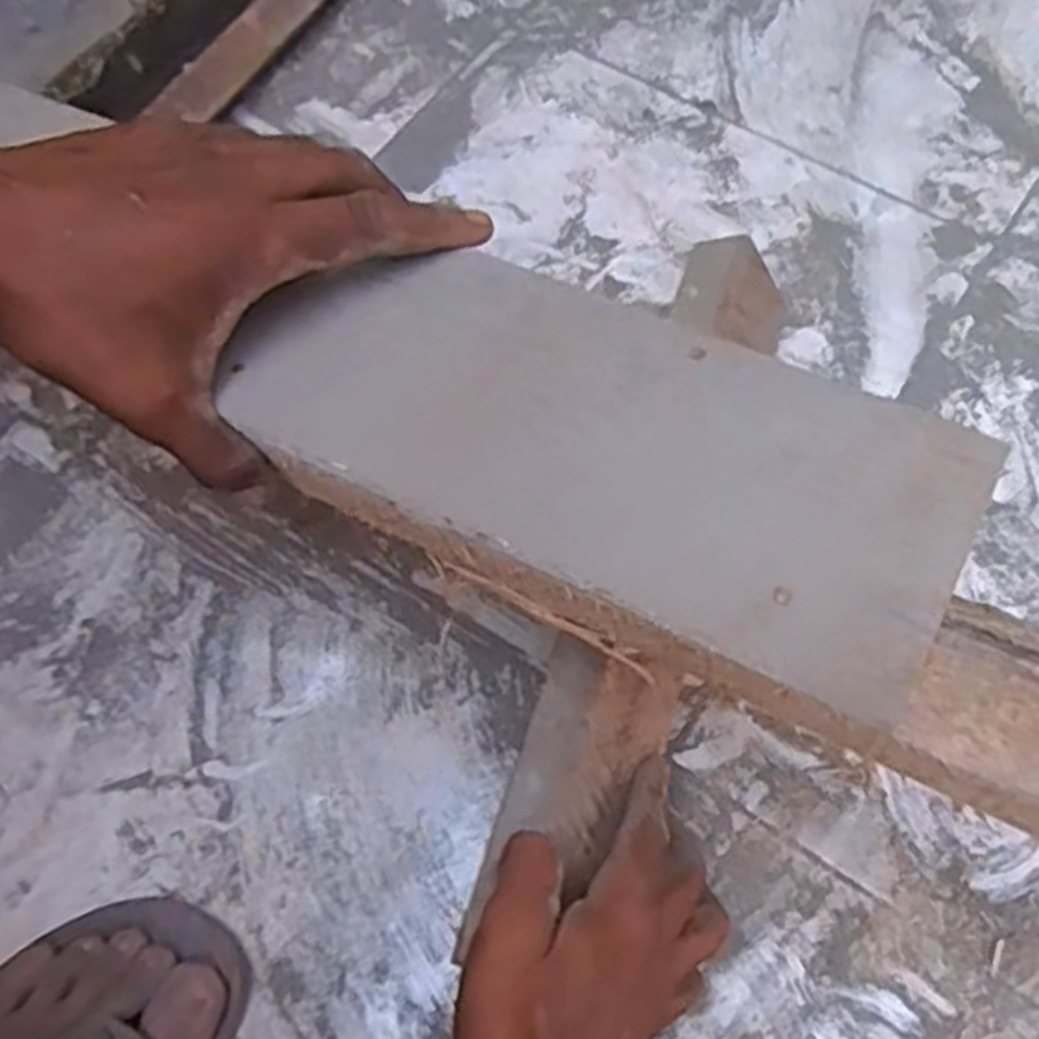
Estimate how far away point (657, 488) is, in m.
0.316
